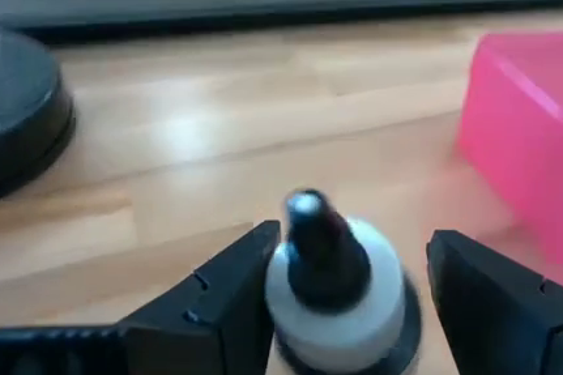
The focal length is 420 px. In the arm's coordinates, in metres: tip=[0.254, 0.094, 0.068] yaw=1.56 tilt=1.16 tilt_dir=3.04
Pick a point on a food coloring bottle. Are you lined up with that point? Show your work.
Food coloring bottle: at (332, 289)
Spot straight below the gripper: (303, 362)
Error right in the picture ~ -0.012 m (measured parallel to the ground, though from here the point appears right of the landing spot)
Error up in the picture ~ -0.026 m (measured parallel to the ground, though from here the point appears above the landing spot)
Picture right, in the arm's axes = (cos(yaw), sin(yaw)) = (cos(1.56), sin(1.56)) = (0.011, 1.000)
Picture up, in the arm's axes = (-sin(yaw), cos(yaw)) = (-1.000, 0.011)
Move = error right * picture right + error up * picture up = -0.012 * (0.011, 1.000) + (-0.026) * (-1.000, 0.011) = (0.026, -0.012) m
New position = tip + move = (0.254, 0.094) + (0.026, -0.012) = (0.280, 0.082) m
Distance to move = sqrt(0.026**2 + (-0.012)**2) = 0.029 m
Lined up (within 0.02 m)? 0.029 >= 0.02, so no
